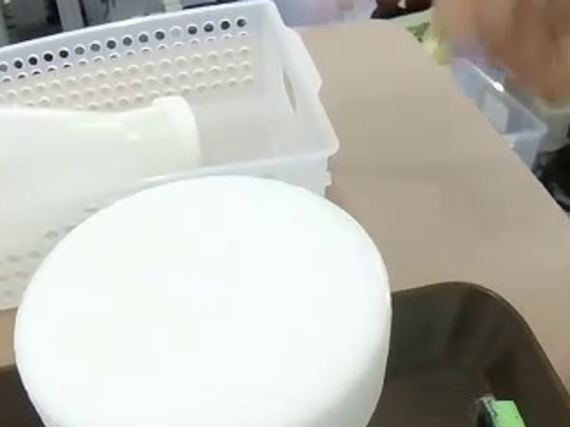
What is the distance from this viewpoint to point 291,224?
91 mm

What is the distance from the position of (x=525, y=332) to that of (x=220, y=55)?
30.3 cm

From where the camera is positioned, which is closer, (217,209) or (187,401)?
(187,401)

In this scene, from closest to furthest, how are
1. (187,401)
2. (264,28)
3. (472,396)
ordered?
1. (187,401)
2. (472,396)
3. (264,28)

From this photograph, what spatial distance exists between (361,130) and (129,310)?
375 millimetres

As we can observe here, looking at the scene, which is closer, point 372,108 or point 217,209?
point 217,209

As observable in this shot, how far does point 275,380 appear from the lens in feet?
0.243

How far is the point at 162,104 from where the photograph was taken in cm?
37.6

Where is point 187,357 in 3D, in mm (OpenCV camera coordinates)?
(-12, 18, 77)

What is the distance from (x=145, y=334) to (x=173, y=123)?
301 millimetres

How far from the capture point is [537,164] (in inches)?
72.37

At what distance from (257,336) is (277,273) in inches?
0.40

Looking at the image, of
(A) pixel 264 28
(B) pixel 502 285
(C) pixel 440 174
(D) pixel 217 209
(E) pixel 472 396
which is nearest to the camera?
(D) pixel 217 209

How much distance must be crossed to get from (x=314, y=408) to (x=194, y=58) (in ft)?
1.365

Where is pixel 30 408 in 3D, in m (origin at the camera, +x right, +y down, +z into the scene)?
(-0.116, 0.087, 0.264)

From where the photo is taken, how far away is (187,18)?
1.449 ft

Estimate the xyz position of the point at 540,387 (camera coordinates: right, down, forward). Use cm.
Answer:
(10.8, 7.1, 24.4)

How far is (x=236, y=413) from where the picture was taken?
0.071 m

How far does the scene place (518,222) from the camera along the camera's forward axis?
35.8 centimetres

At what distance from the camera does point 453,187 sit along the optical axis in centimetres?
38.7

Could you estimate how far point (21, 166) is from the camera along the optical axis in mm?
313

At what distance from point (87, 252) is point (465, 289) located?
0.718 feet

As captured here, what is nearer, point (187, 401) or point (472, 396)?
point (187, 401)
